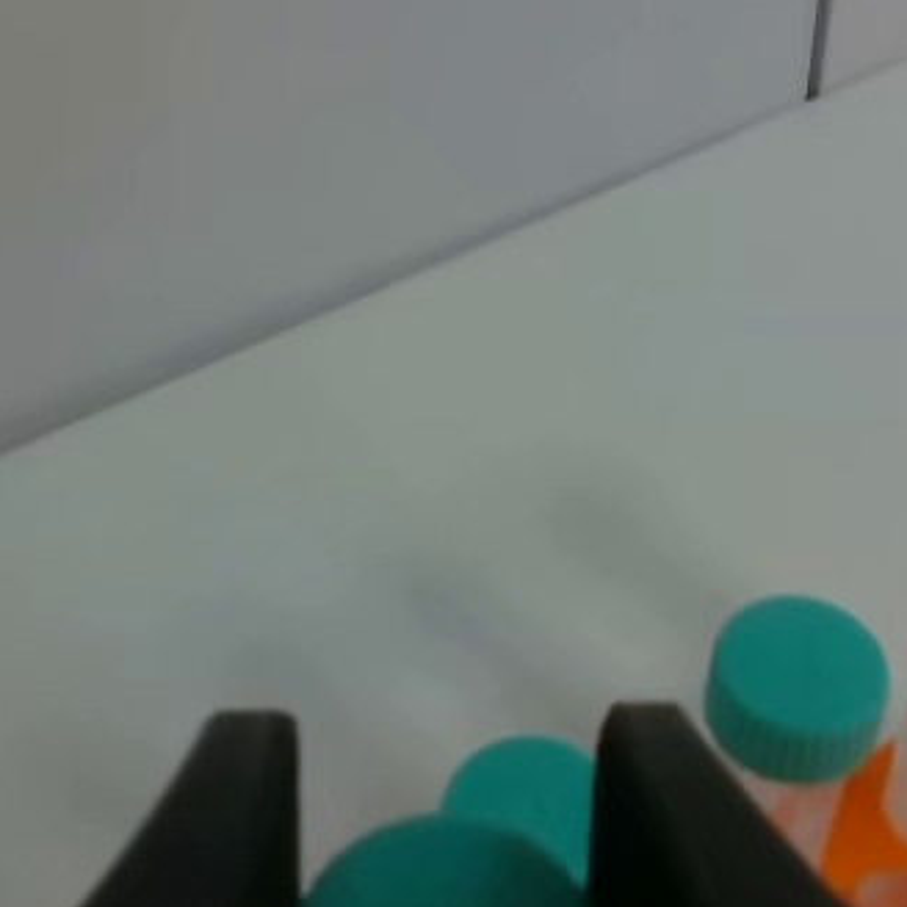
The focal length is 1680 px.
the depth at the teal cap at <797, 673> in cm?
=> 22.4 cm
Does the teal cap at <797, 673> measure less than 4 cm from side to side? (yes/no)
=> yes
